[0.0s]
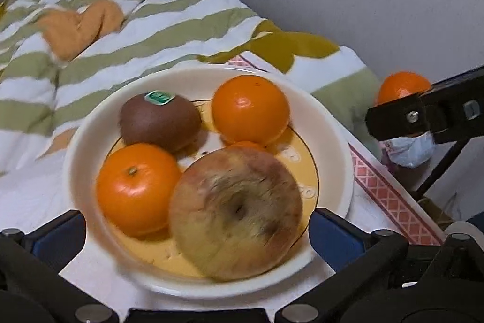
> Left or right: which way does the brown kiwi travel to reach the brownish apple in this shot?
Right.
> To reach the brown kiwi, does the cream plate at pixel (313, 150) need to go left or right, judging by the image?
Left.
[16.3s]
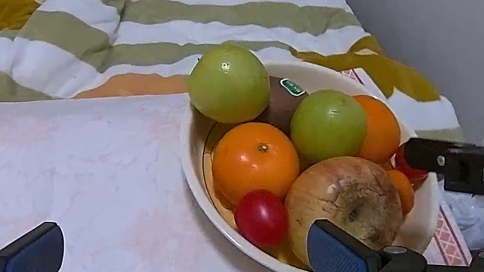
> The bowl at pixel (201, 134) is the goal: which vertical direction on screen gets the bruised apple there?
Up.
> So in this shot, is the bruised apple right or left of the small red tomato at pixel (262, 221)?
Right.
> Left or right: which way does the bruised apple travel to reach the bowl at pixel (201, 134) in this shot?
Left.
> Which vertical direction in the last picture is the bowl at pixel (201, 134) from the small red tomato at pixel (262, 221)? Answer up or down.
Up.
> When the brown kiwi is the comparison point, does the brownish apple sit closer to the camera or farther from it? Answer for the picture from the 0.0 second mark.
Closer.
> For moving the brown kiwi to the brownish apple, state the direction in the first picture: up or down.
Down.
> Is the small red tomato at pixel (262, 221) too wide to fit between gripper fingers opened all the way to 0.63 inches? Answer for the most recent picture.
Yes.
